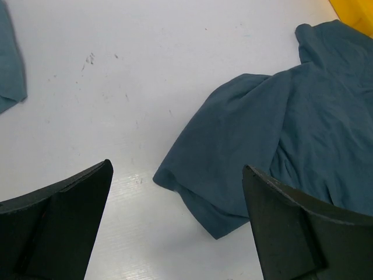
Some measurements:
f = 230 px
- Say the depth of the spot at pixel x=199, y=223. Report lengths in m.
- Roughly 0.381 m from the viewpoint.
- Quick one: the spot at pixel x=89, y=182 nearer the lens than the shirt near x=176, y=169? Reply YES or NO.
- YES
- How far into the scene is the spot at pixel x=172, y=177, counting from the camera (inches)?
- Somewhere near 15.5 in.
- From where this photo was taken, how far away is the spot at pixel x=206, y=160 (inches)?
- Maybe 15.9 in.
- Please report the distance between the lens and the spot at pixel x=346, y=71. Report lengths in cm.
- About 49.2 cm.
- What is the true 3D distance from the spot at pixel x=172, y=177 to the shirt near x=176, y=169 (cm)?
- Best guess: 1.6 cm.
